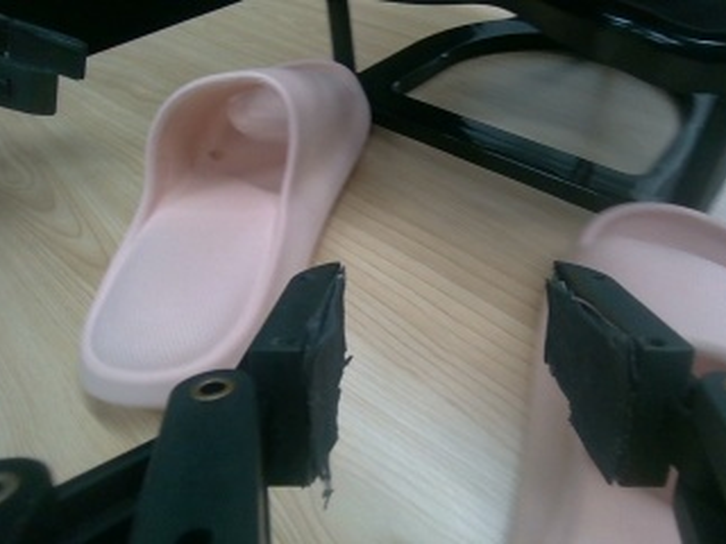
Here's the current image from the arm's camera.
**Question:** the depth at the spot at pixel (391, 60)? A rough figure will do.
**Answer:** around 404 millimetres

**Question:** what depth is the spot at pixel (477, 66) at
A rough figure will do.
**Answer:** around 406 millimetres

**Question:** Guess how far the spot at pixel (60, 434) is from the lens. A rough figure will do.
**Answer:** around 216 millimetres

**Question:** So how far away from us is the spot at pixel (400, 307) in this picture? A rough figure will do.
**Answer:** around 243 millimetres

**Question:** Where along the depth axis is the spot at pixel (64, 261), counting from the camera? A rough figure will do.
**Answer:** around 292 millimetres

